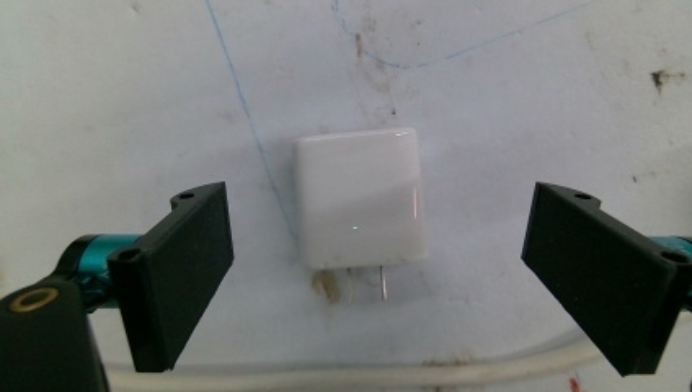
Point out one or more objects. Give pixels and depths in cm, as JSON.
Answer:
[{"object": "white plug adapter", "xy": [361, 198], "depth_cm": 12.7}, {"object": "white mat", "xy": [505, 98], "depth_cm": 15.0}]

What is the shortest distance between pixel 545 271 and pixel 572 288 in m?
0.011

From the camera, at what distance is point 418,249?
4.96 inches

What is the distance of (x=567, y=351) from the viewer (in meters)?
0.144

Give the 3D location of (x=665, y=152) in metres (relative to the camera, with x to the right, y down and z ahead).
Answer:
(0.133, -0.018, 0.146)

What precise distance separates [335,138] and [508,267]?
0.091 meters

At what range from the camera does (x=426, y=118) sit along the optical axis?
0.152 meters

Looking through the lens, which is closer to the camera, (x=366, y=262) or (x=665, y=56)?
(x=366, y=262)

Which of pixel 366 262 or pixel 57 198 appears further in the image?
pixel 57 198

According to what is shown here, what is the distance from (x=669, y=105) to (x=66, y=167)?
0.865ft

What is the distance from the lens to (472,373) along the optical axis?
0.146m

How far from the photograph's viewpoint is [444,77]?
15.2cm

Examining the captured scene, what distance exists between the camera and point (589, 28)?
0.487 feet

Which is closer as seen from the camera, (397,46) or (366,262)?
(366,262)

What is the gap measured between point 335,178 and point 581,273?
0.258 feet

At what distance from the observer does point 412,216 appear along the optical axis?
0.414 feet

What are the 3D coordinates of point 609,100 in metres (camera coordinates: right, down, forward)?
(0.111, -0.040, 0.148)

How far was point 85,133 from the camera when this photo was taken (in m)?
0.160
